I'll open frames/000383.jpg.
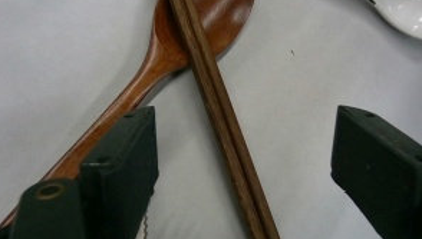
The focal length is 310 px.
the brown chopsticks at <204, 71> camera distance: 6 inches
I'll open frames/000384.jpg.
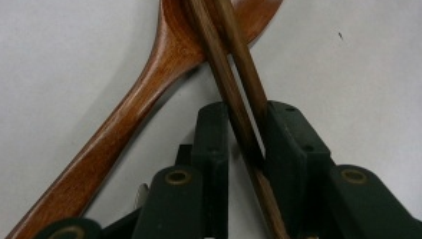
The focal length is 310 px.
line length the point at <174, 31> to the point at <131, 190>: 2 inches
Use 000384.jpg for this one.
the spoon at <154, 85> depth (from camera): 4 inches
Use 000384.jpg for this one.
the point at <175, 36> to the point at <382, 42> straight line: 4 inches
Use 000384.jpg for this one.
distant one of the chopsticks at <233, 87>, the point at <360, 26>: The point at <360, 26>
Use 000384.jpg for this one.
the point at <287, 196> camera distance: 3 inches
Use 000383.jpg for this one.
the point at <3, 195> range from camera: 5 inches
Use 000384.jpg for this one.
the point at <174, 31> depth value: 4 inches
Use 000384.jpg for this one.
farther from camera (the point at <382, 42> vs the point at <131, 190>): The point at <382, 42>
